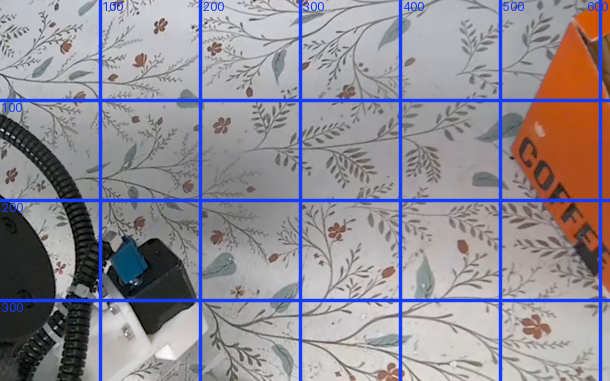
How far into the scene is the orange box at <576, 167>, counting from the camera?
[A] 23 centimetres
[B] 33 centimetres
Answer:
B
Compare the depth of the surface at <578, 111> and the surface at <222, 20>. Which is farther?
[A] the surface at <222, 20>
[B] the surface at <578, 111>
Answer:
A
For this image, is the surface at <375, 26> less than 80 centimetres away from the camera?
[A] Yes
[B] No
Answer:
A
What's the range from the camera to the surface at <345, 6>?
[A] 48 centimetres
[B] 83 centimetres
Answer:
A
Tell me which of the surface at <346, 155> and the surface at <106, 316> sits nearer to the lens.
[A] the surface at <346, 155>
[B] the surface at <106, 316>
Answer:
B
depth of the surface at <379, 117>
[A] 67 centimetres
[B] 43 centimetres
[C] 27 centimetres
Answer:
B
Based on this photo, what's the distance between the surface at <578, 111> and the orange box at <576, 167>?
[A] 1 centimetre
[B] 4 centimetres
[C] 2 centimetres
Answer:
B
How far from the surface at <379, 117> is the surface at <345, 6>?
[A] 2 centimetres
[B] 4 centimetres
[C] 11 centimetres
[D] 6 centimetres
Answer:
C
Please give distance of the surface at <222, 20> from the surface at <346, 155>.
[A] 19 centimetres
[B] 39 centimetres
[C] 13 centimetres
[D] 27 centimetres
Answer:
A
